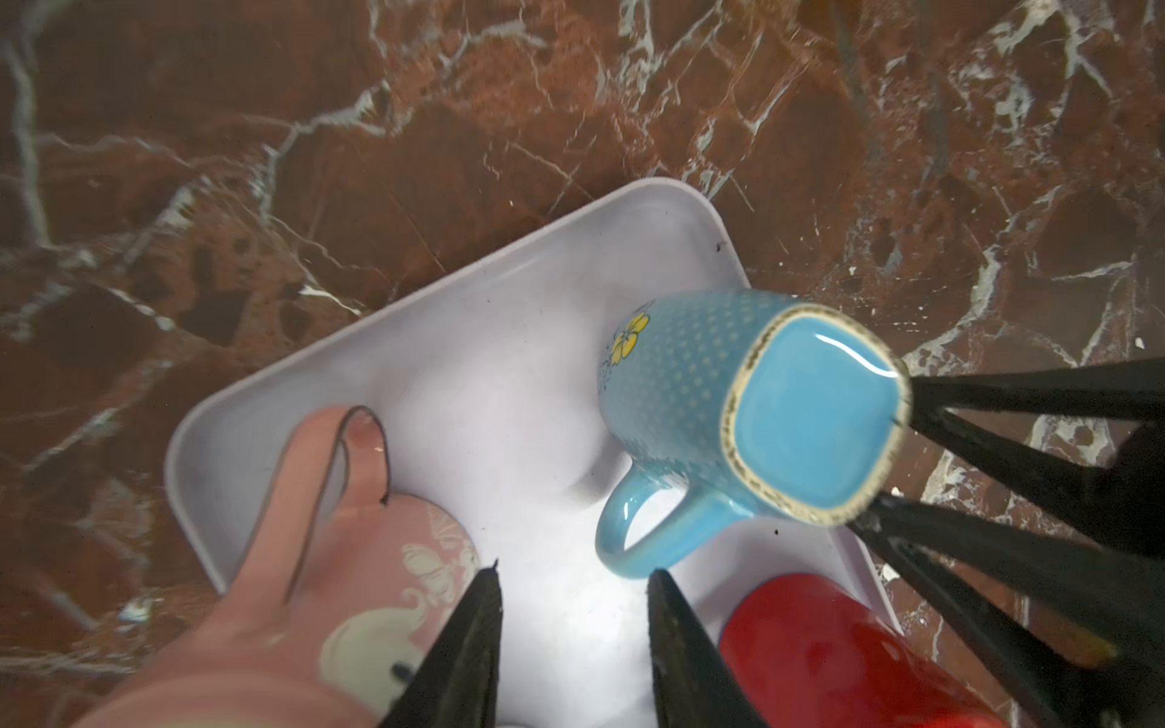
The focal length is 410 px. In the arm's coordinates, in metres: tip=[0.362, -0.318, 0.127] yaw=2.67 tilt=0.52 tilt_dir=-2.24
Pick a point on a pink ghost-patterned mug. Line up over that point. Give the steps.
Pink ghost-patterned mug: at (316, 599)
Spot straight below the gripper: (550, 482)
Error right in the picture ≈ -0.066 m
Error up in the picture ≈ -0.007 m
Picture right, in the arm's axes = (cos(yaw), sin(yaw)) = (cos(2.67), sin(2.67)) = (-0.891, 0.454)
Picture up, in the arm's axes = (-sin(yaw), cos(yaw)) = (-0.454, -0.891)
Move = error right × picture right + error up × picture up = -0.066 × (-0.891, 0.454) + (-0.007) × (-0.454, -0.891) = (0.062, -0.024) m
Goal = tip + move = (0.362, -0.318) + (0.062, -0.024) = (0.424, -0.342) m
Distance to move = √(0.062² + (-0.024)²) = 0.066 m
Already lined up (within 0.02 m)? 0.066 ≥ 0.02, so no
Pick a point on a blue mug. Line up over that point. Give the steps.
Blue mug: at (693, 378)
Spot straight below the gripper: (550, 482)
Error right in the picture ≈ 0.035 m
Error up in the picture ≈ 0.047 m
Picture right, in the arm's axes = (cos(yaw), sin(yaw)) = (cos(2.67), sin(2.67)) = (-0.891, 0.454)
Picture up, in the arm's axes = (-sin(yaw), cos(yaw)) = (-0.454, -0.891)
Move = error right × picture right + error up × picture up = 0.035 × (-0.891, 0.454) + 0.047 × (-0.454, -0.891) = (-0.053, -0.026) m
Goal = tip + move = (0.362, -0.318) + (-0.053, -0.026) = (0.309, -0.344) m
Distance to move = √((-0.053)² + (-0.026)²) = 0.059 m
Already lined up (within 0.02 m)? 0.059 ≥ 0.02, so no
